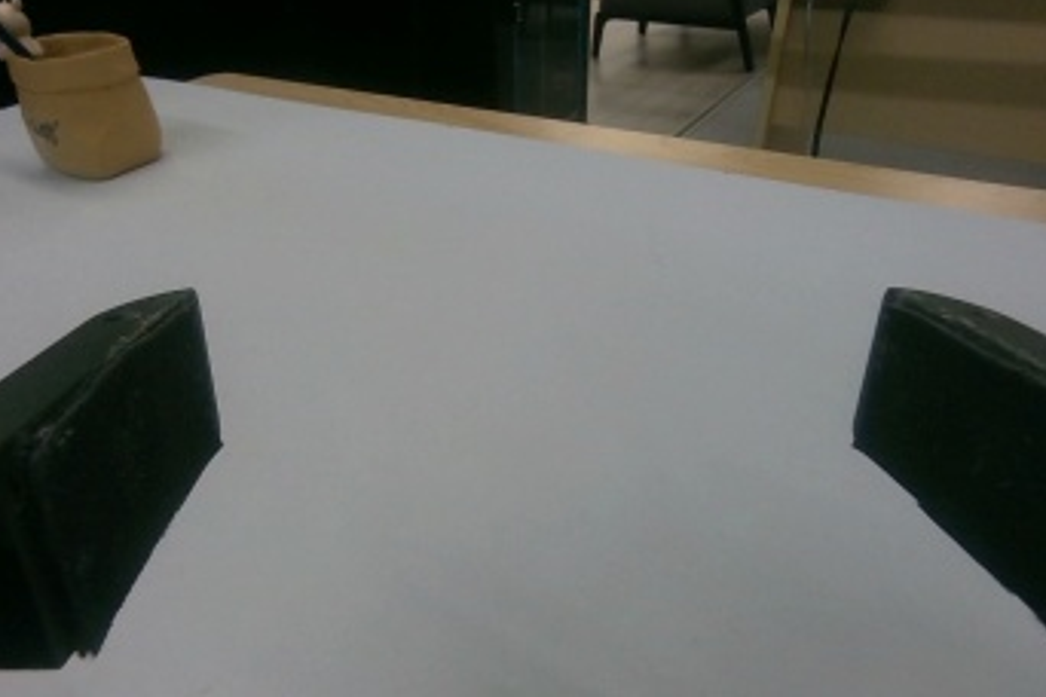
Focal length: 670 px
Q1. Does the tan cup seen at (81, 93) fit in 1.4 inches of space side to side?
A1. nope

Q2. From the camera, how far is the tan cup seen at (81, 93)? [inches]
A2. I'd say 15.9 inches.

